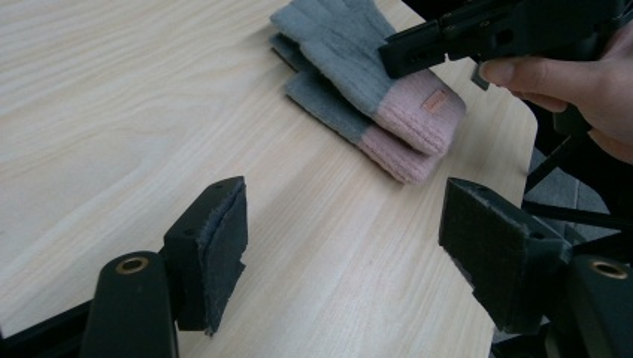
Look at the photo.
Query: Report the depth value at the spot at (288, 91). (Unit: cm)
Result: Approximately 22.4 centimeters.
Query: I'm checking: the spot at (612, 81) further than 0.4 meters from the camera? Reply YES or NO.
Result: NO
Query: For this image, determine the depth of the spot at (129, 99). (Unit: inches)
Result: That's 7.3 inches.
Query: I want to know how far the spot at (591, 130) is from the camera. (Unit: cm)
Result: Somewhere near 22.1 centimeters.
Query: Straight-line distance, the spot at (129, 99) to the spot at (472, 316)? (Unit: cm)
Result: I'd say 24.8 centimeters.
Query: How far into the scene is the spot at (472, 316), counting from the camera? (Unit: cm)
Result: The camera is 20.6 centimeters from the spot at (472, 316).
